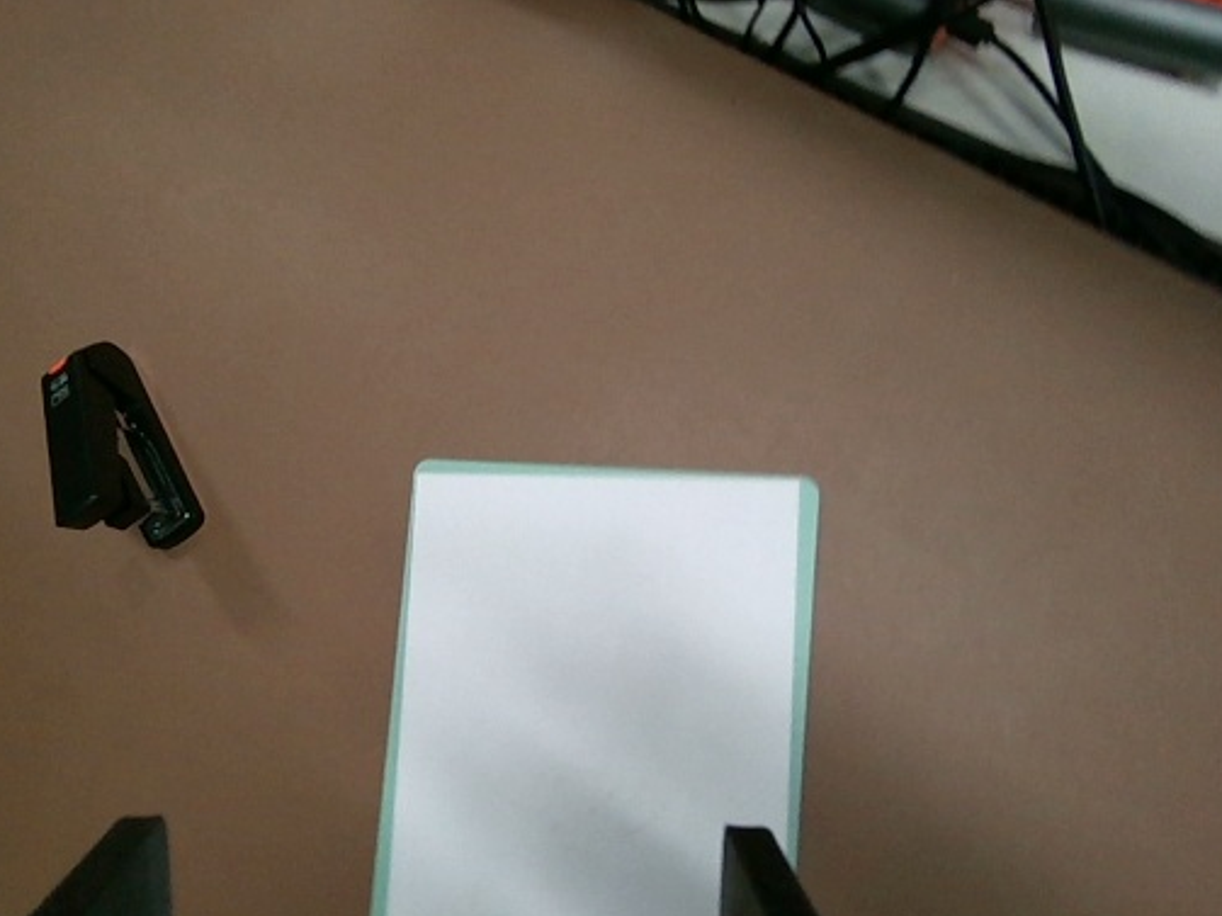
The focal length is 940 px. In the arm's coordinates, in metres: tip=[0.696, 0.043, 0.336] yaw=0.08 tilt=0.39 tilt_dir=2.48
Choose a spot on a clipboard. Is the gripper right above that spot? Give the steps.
Clipboard: pixel (603, 640)
Spot straight below the gripper: (681, 706)
Offset right in the image ≈ -0.039 m
Offset up in the image ≈ 0.035 m
Image right, in the arm's axes = (cos(yaw), sin(yaw)) = (cos(0.08), sin(0.08)) = (0.997, 0.080)
Image up, in the arm's axes = (-sin(yaw), cos(yaw)) = (-0.080, 0.997)
Move = offset right * image right + offset up * image up = -0.039 * (0.997, 0.080) + 0.035 * (-0.080, 0.997) = (-0.042, 0.032) m
New position = tip + move = (0.696, 0.043) + (-0.042, 0.032) = (0.654, 0.075) m
Distance to move = sqrt((-0.042)^2 + 0.032^2) = 0.053 m
Lined up (within 0.02 m)? 0.053 >= 0.02, so no
